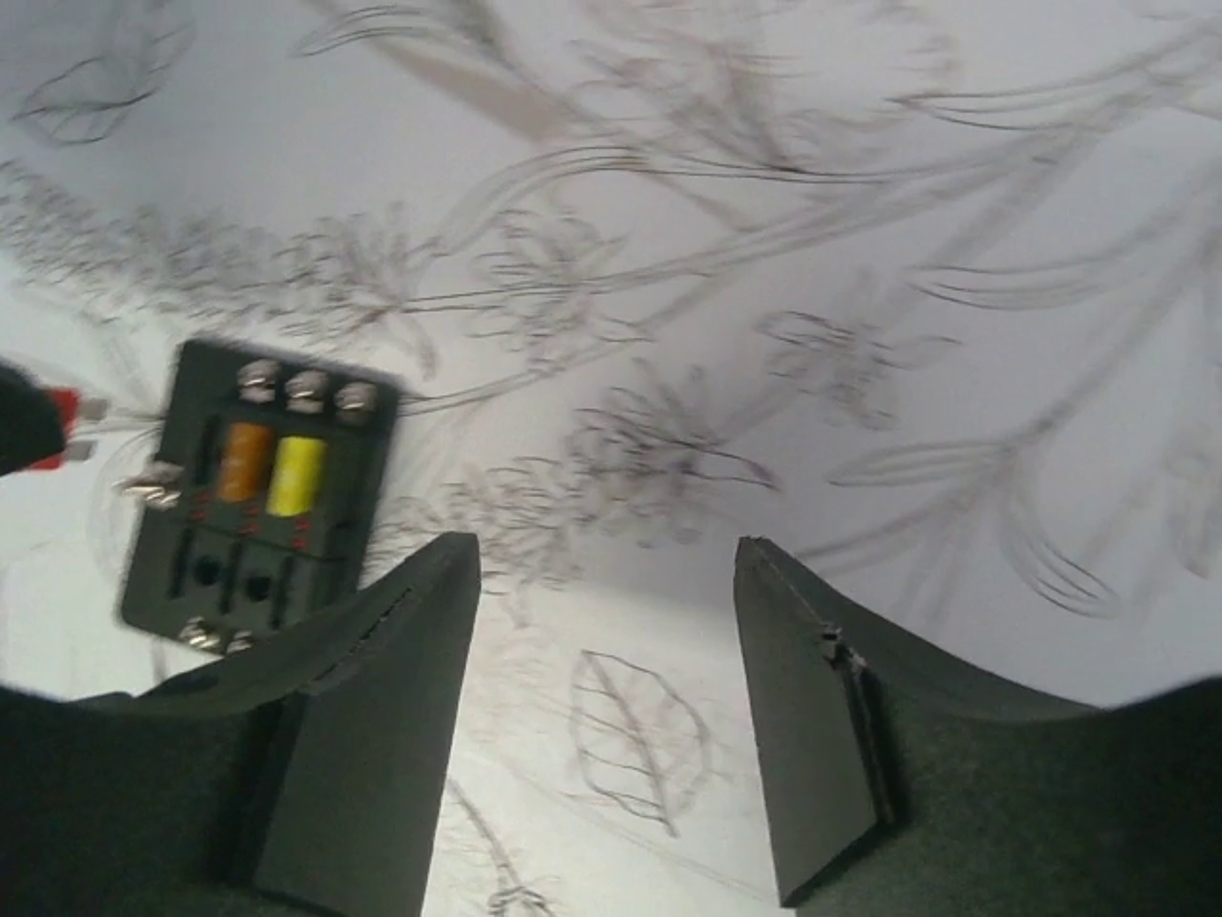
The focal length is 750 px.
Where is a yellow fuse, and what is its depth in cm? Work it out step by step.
Location: (298, 457)
Edges: (289, 516), (303, 439)
Apparent size = √((303 − 289)² + (516 − 439)²) = 78 px
Real size ≈ 2.0 cm
Distance = focal length × real size / apparent size = 750 × 2.0 / 78 = 19.2 cm
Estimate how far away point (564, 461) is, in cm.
19.9
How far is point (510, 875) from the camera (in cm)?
19.8
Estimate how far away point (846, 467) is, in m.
0.19
